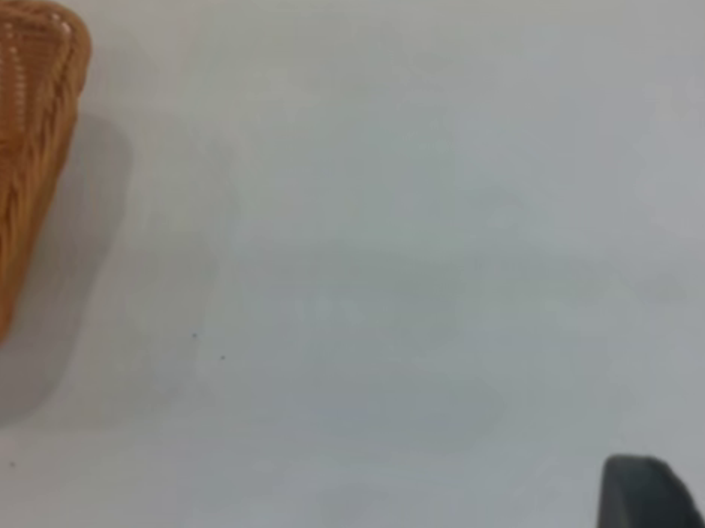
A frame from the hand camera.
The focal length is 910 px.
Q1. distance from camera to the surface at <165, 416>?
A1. The camera is 449 millimeters from the surface at <165, 416>.

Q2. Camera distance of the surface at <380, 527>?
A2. Around 422 millimeters.

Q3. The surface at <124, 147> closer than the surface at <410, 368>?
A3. nope

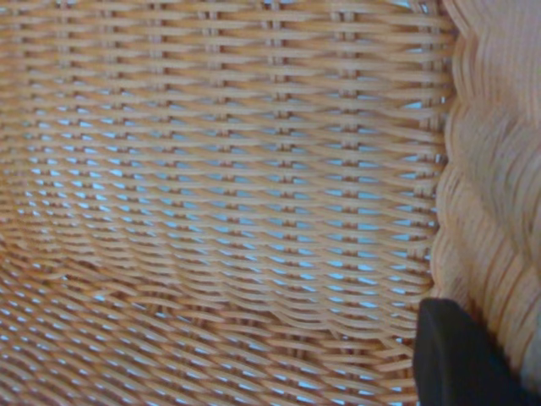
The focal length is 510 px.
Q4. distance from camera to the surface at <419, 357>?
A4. The camera is 123 millimeters from the surface at <419, 357>.

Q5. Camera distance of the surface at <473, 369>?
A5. Around 93 millimeters.

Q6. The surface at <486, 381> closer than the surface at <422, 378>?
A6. yep

